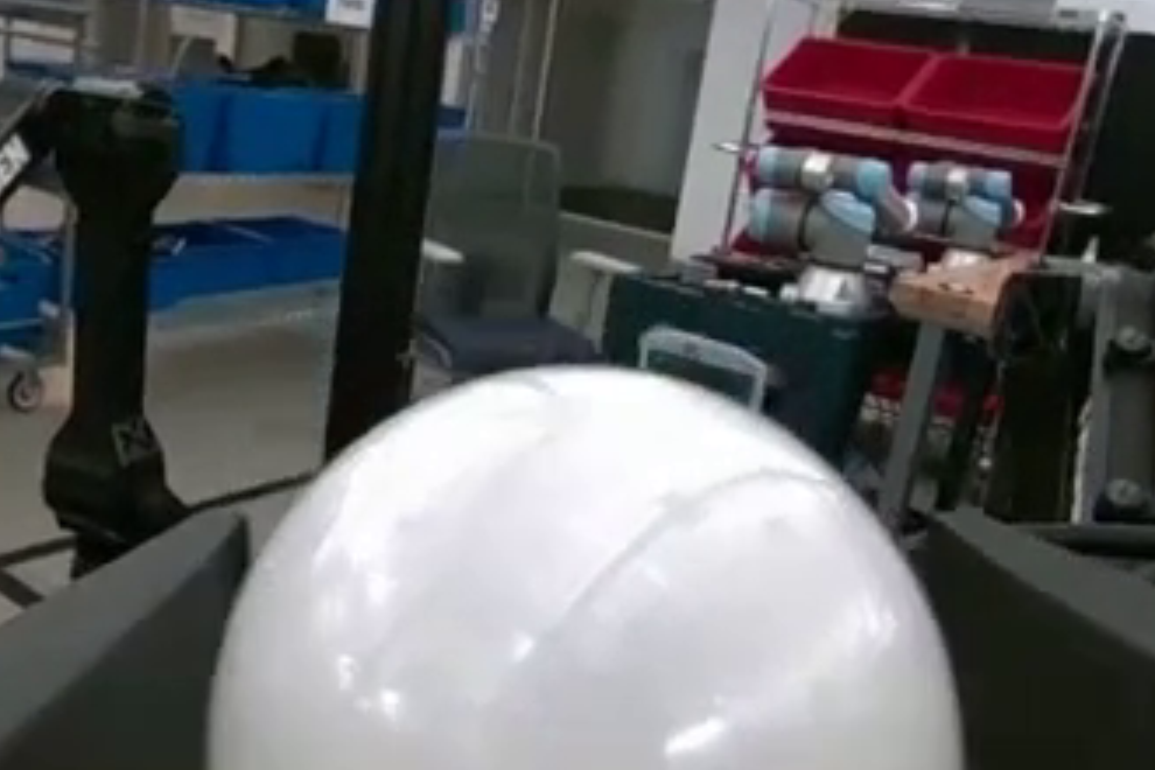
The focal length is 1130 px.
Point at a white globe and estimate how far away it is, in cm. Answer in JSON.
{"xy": [586, 761], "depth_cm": 7.6}
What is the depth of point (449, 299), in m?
3.657
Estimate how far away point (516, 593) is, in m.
0.080
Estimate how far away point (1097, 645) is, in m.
0.080
